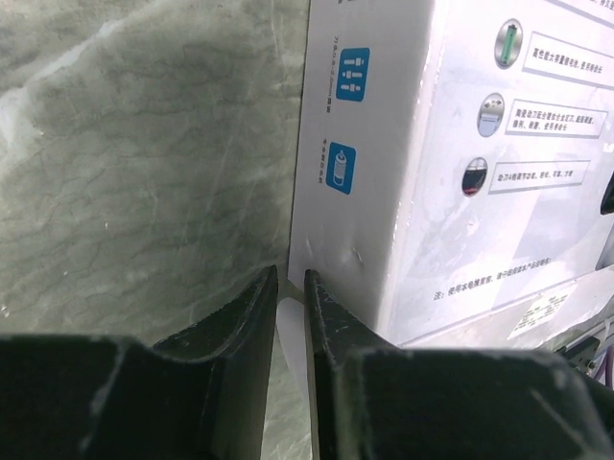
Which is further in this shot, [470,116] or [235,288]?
[235,288]

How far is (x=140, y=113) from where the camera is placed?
119 mm

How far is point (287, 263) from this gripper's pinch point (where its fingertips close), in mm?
24

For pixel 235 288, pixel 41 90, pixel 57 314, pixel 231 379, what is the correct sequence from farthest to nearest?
1. pixel 235 288
2. pixel 57 314
3. pixel 41 90
4. pixel 231 379

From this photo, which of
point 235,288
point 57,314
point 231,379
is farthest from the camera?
point 235,288

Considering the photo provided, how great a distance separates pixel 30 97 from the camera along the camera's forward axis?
103 mm

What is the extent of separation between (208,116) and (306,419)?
0.182 meters

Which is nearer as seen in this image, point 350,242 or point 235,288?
point 350,242

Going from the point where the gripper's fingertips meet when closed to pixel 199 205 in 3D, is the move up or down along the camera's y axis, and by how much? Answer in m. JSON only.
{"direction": "up", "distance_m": 0.028}

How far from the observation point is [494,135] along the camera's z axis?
0.398 feet

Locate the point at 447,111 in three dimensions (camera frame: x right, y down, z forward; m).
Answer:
(0.040, -0.034, 0.106)

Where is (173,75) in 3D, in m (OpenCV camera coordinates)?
(-0.043, -0.051, 0.120)

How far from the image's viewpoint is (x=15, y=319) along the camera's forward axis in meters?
0.120

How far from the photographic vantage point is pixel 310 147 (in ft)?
0.477

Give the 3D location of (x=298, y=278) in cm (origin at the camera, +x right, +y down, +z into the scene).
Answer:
(-0.3, 2.0, 16.6)

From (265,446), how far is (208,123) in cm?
17.9

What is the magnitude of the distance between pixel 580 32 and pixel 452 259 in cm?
8.7

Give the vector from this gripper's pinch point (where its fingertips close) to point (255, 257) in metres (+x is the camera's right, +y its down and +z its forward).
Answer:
(-0.016, -0.007, 0.013)

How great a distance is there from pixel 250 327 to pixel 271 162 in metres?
0.081

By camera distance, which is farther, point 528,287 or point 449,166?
point 528,287

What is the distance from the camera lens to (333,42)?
126 mm

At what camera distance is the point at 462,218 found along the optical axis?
128 millimetres

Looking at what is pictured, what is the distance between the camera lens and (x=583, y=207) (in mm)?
180

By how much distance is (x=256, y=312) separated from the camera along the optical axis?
97 mm

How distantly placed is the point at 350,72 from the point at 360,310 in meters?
0.079

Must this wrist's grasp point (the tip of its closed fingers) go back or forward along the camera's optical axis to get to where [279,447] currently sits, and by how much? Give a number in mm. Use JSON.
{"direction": "forward", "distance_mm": 70}

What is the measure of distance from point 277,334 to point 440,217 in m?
0.103
